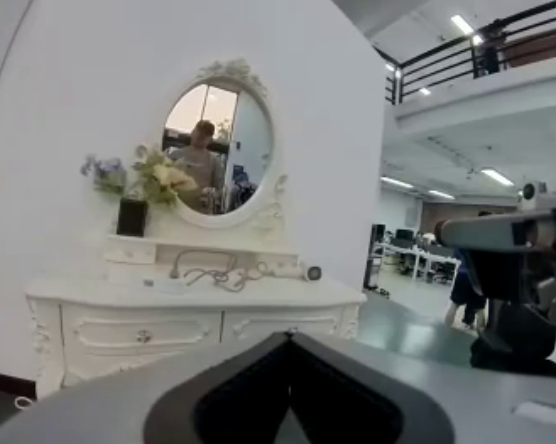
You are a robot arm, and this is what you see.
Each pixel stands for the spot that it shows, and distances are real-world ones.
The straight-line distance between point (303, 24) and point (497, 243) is 144 cm.
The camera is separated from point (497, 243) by 18 cm.
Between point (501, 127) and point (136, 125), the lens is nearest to point (136, 125).
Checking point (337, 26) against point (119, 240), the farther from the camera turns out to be point (337, 26).
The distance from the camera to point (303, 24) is 113 cm.
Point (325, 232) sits 131 cm from the camera.
